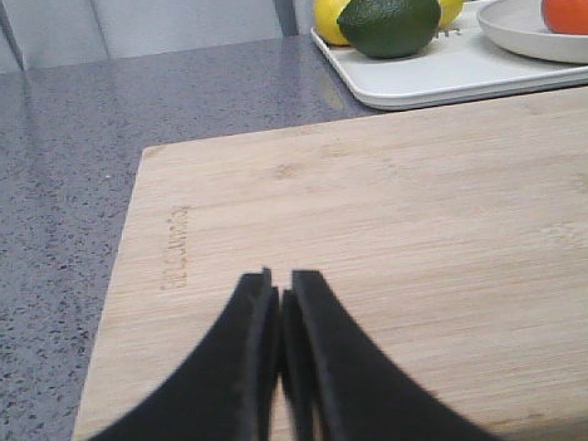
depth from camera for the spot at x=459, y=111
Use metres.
Roughly 0.373 m.
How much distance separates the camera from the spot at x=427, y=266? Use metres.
Roughly 0.235 m.
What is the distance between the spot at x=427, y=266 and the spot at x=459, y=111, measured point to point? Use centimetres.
Roughly 17.0 cm.
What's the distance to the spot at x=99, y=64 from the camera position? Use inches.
Roughly 25.3 in.
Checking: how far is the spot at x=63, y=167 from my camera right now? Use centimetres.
Roughly 40.2 cm.
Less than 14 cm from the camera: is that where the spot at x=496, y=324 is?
No.
